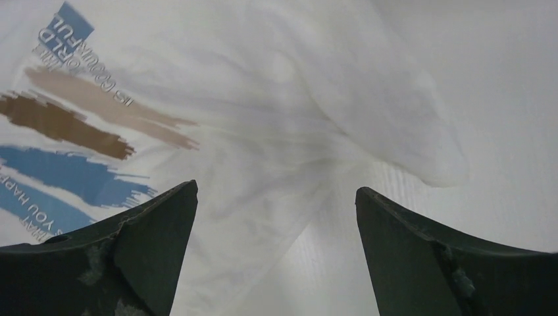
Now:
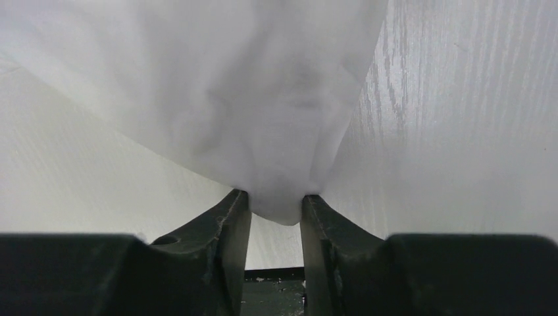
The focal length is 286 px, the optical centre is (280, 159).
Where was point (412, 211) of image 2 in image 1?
out of view
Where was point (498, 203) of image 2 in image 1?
out of view
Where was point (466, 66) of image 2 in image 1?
out of view
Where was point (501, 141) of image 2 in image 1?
out of view
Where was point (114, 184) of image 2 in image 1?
out of view
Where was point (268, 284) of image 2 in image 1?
out of view
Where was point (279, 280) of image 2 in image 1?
out of view
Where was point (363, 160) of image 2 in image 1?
out of view
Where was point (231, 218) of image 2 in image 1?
on the gripper
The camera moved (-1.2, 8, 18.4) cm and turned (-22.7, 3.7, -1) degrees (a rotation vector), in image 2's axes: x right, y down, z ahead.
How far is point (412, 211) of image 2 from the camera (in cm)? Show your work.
In image 1: out of view, so can't triangulate
Depth ≈ 15.1 cm
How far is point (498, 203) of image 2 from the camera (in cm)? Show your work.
In image 1: out of view, so can't triangulate
Depth ≈ 14.4 cm
